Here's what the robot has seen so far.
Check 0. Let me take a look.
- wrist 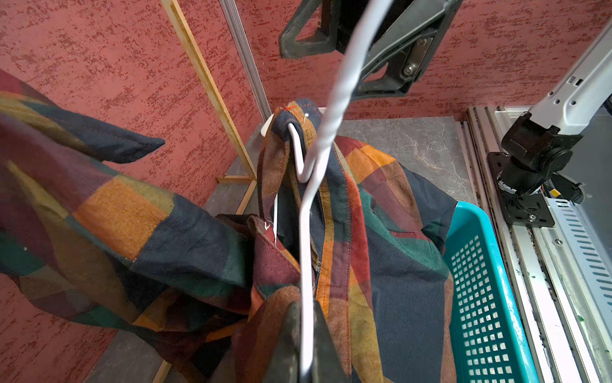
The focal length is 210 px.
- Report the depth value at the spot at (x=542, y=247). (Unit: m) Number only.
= 0.386
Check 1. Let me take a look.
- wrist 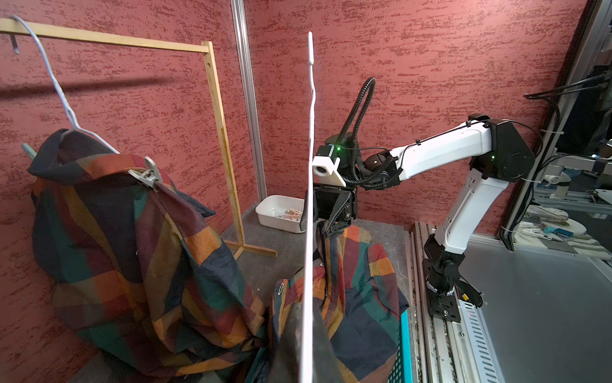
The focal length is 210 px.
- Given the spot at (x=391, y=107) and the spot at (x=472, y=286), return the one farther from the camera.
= spot at (x=391, y=107)
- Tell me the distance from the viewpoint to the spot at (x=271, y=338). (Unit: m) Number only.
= 0.354
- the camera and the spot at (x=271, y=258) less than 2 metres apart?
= yes
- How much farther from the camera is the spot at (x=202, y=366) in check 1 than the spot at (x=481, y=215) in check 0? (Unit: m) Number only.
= 0.071
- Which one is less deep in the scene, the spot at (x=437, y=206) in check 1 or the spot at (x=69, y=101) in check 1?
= spot at (x=69, y=101) in check 1
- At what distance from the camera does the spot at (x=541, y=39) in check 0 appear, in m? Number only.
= 0.528
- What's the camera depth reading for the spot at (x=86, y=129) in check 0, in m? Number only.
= 0.134
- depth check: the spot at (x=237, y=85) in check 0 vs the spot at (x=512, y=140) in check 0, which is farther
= spot at (x=237, y=85) in check 0
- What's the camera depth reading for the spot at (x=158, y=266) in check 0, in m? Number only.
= 0.133
